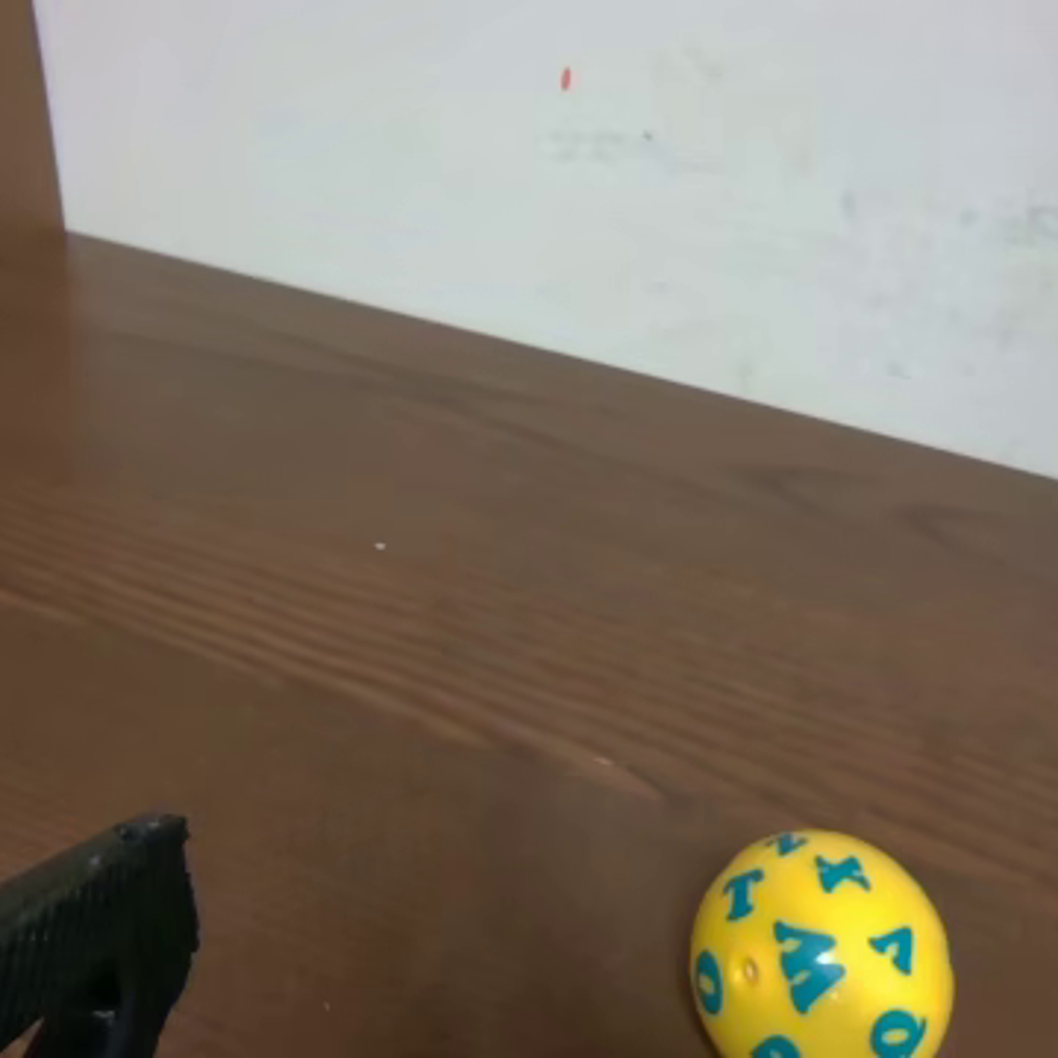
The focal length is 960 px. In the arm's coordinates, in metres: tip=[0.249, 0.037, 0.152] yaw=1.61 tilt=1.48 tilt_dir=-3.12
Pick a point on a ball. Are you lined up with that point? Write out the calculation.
Ball: pixel (821, 950)
Spot straight below the gripper: below the image
Gap right in the image ≈ 0.062 m
Gap up in the image ≈ 0.069 m
Image right, in the arm's axes = (cos(yaw), sin(yaw)) = (cos(1.61), sin(1.61)) = (-0.039, 0.999)
Image up, in the arm's axes = (-sin(yaw), cos(yaw)) = (-0.999, -0.039)
Move = gap right × image right + gap up × image up = 0.062 × (-0.039, 0.999) + 0.069 × (-0.999, -0.039) = (-0.071, 0.059) m
New position = tip + move = (0.249, 0.037) + (-0.071, 0.059) = (0.178, 0.096) m
Length of the move = √((-0.071)² + 0.059²) = 0.092 m
Lined up (within 0.02 m)? 0.092 ≥ 0.02, so no
